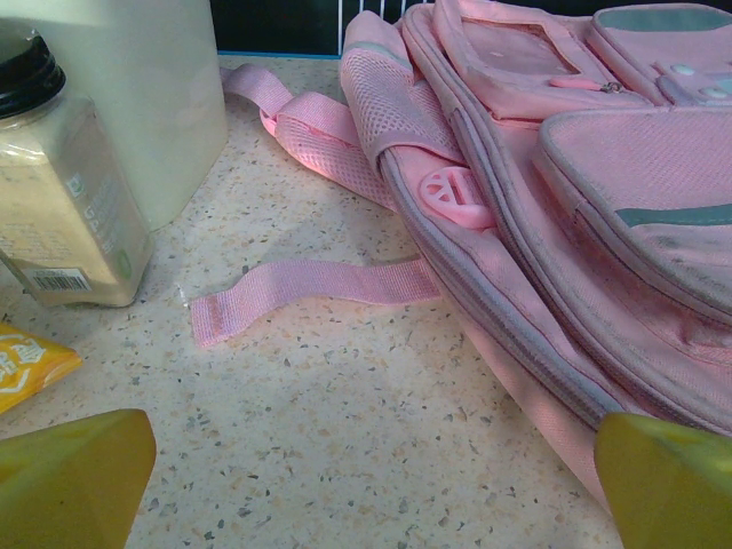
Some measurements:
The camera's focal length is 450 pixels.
distance from camera to the surface at (285, 130)?
[A] 196 millimetres [B] 138 millimetres [C] 277 millimetres
-> [C]
Which of the surface at (222, 309) and the surface at (452, 116) is the camera farther from?
[A] the surface at (452, 116) [B] the surface at (222, 309)
-> [A]
Tell me the distance between the camera and the surface at (407, 427).
[A] 257 millimetres [B] 170 millimetres
-> [B]
Camera-to-surface at (22, 192) range?
[A] 283 millimetres [B] 148 millimetres [C] 77 millimetres
-> [B]
Between the surface at (469, 522) and the surface at (22, 192), what's the distance?
[A] 187 millimetres [B] 95 millimetres
-> [A]
Estimate the depth separation of the surface at (357, 18) relative to the surface at (469, 522).
[A] 48 millimetres [B] 85 millimetres [C] 150 millimetres
-> [C]
If you measured straight from the surface at (452, 116) to the surface at (222, 309) with a ruler, what would you get?
[A] 153 millimetres [B] 98 millimetres
-> [A]
